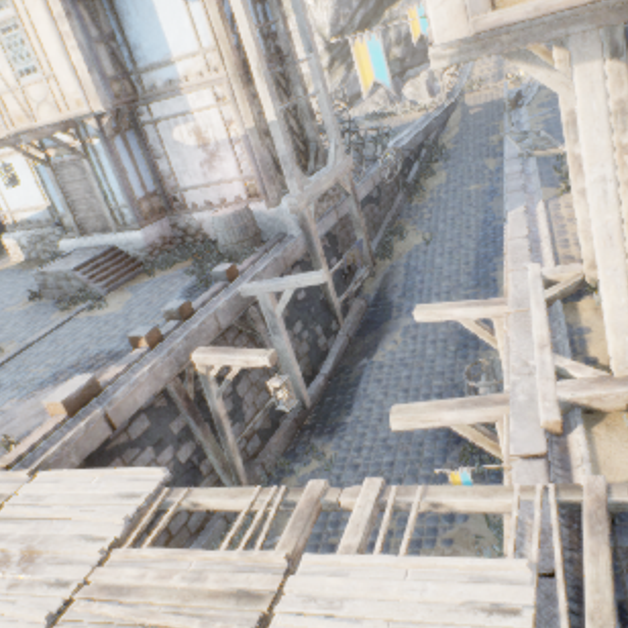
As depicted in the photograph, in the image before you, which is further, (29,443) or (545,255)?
(545,255)

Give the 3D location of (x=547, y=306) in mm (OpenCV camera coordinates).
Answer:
(3290, -107, 8947)

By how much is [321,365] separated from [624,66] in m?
9.76

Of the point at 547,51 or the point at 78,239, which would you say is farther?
the point at 78,239

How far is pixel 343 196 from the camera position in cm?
1789

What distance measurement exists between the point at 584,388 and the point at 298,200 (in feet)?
31.9

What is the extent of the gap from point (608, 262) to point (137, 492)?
18.5 feet

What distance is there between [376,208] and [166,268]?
7148 mm

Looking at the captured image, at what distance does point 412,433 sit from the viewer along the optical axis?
12993 mm

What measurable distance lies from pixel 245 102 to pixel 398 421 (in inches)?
383

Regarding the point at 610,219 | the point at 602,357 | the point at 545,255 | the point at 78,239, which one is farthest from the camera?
the point at 78,239

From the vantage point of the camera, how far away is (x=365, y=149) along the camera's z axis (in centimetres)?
2045

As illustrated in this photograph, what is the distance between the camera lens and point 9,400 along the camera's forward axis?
38.8 ft

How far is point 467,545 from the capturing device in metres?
10.0

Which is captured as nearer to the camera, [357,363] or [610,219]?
[610,219]

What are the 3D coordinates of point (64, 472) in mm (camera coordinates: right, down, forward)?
(-3064, 1944, 8388)

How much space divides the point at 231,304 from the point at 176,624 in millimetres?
8090

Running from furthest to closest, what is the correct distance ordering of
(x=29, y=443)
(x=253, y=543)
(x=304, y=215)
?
1. (x=304, y=215)
2. (x=253, y=543)
3. (x=29, y=443)

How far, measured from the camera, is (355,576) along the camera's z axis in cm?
549

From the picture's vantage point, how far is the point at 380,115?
29.4m

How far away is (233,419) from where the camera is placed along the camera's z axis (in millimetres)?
12901

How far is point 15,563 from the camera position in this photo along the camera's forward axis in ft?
23.1

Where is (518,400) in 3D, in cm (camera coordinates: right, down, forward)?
(228, 95, 711)
